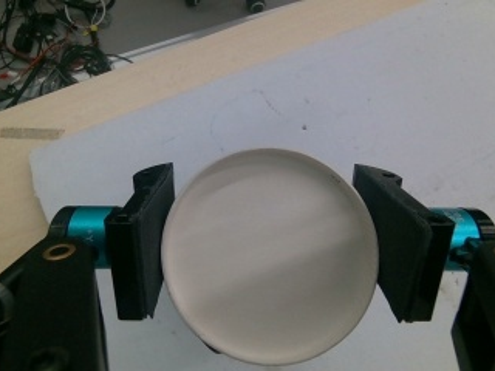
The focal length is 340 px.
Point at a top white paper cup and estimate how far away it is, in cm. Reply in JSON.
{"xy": [269, 255], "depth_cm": 9.0}
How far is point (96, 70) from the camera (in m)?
1.050
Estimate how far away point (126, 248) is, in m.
0.076
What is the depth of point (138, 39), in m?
1.145
